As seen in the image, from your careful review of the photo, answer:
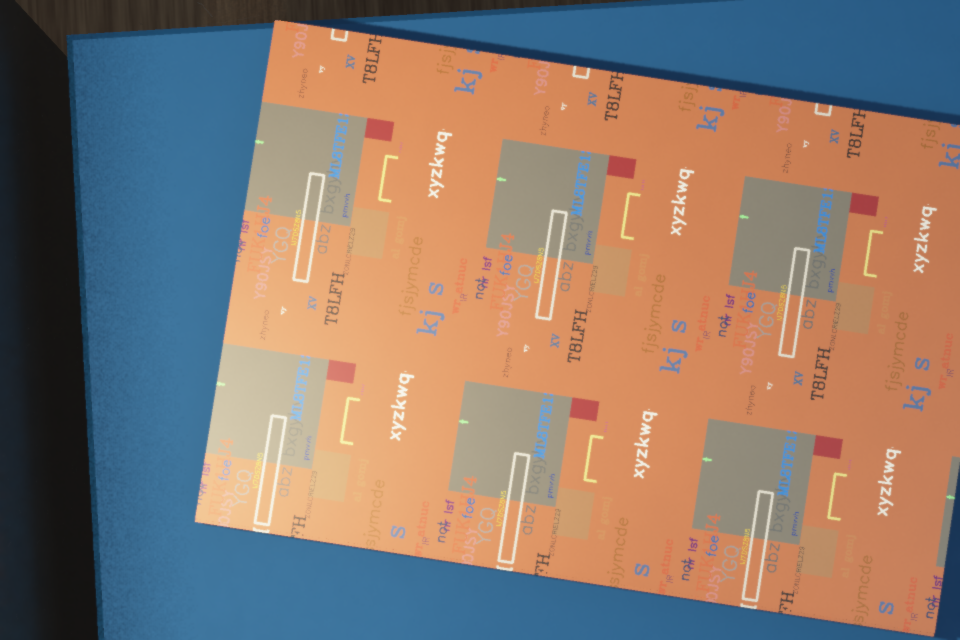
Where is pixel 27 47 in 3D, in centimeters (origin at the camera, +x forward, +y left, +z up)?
(98.0, 13.7, 8.3)

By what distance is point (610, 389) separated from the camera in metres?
0.945

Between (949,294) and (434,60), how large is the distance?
0.544ft

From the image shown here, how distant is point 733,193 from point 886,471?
93 mm

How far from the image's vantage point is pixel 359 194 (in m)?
0.948

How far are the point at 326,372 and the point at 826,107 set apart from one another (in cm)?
16.6

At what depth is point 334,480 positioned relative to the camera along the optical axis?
3.095 feet

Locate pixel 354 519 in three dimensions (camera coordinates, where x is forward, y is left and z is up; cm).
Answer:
(94.3, 3.7, -5.8)

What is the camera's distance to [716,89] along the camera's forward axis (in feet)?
3.116

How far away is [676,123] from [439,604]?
158 millimetres

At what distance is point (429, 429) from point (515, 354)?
0.109 ft

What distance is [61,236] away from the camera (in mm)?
1035

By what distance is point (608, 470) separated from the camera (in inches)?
37.14

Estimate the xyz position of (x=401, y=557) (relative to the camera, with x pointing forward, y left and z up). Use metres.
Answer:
(0.955, 0.023, -0.070)

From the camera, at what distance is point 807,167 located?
0.949 m

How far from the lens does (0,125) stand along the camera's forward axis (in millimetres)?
912

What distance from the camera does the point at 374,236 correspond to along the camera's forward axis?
0.947 metres

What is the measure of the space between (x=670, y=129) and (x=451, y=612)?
0.513 feet
